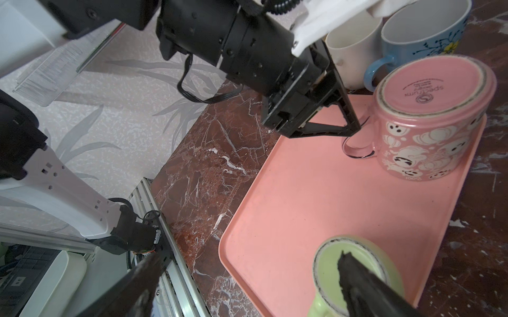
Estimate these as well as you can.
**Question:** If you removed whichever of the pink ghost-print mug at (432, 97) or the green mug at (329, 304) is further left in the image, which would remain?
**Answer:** The pink ghost-print mug.

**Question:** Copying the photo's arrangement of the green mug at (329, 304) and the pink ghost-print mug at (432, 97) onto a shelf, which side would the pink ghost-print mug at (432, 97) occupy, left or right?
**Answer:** Right.

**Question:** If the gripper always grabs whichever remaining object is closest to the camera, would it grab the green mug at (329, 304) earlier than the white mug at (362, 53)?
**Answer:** Yes.

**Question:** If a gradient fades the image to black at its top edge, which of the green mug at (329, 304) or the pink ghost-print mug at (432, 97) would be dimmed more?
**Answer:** The pink ghost-print mug.

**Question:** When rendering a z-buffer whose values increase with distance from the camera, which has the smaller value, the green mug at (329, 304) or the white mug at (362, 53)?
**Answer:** The green mug.

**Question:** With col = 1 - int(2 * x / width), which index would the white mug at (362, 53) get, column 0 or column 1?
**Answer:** Column 0.

